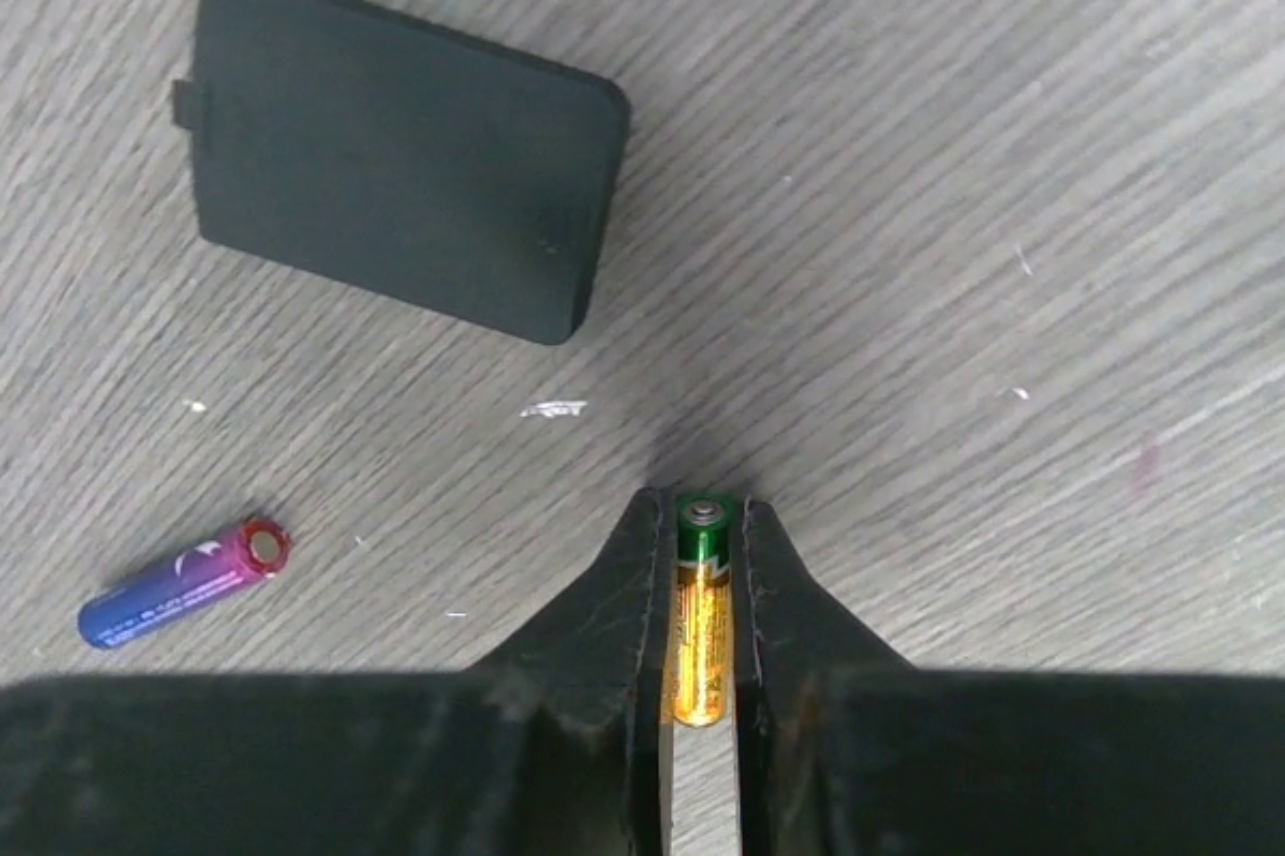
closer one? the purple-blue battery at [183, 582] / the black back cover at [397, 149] The black back cover.
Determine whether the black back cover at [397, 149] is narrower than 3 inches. Yes.
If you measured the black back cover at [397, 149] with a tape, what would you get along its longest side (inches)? 2.4 inches.
